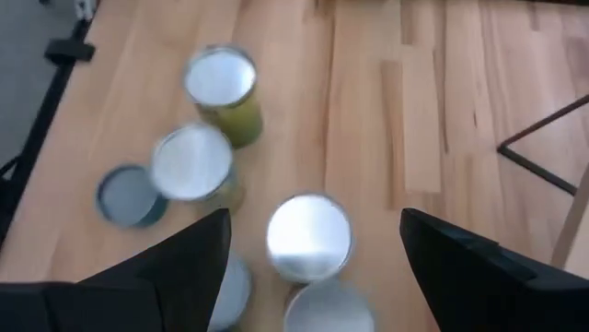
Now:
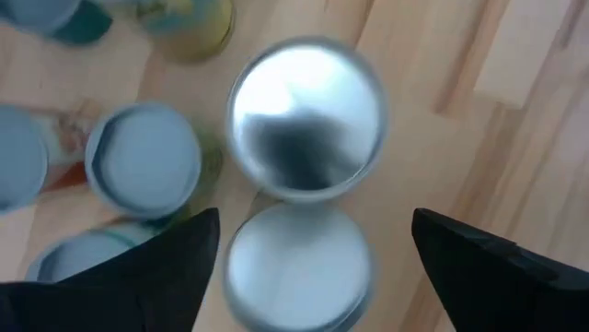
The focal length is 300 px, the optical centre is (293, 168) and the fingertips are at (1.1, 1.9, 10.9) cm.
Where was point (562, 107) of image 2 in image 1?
[465, 186]
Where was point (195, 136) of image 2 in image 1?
[246, 272]
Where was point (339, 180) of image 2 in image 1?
[336, 265]
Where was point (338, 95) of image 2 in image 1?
[328, 230]
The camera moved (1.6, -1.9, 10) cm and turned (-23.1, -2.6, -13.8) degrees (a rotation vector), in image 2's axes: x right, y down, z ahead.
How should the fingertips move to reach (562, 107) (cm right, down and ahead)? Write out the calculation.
Same point in image 1: (465, 186)
Lens distortion: small
Corrected for the turn = (465, 186) rotated by (23.1, 2.6, 13.8) degrees = (494, 107)
Parallax in x = 494 - 562 = -68 px
Pixels from centre = 494 - 293 = 201 px
Depth = (focal length * move right - pixels from centre * move ahead) / parallax = (300 * 1.6 - 201 * 10) / (-68) = (480 - 2010) / (-68) = -1530 / (-68) = 22.5 cm
Right of the camera ≈ 20.5 cm
Down from the camera ≈ -4.6 cm
Offset = (right, down, depth) - fingertips = (20.5, -4.6, 22.5) - (1.1, 1.9, 10.9) = (19.4, -6.5, 11.6) cm
Between the fingers? no
